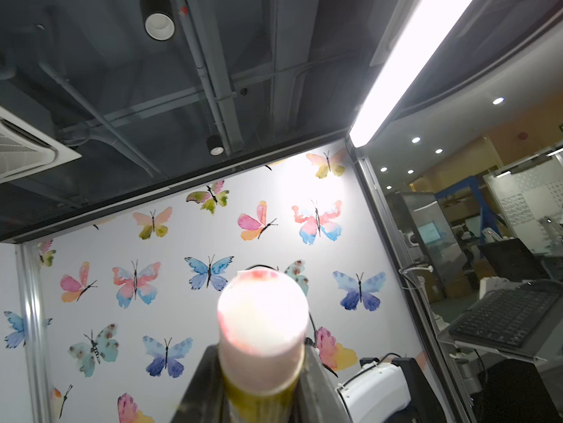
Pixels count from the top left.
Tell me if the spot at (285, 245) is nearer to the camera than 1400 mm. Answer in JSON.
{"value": true}
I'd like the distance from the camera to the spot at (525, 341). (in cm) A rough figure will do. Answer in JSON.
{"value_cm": 60}
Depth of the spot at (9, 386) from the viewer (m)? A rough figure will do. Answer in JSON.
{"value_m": 0.55}
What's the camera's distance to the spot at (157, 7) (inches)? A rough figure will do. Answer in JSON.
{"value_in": 48}
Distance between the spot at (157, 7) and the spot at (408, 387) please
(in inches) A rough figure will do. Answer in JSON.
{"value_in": 65}
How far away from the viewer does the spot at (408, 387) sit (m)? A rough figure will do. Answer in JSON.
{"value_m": 0.42}
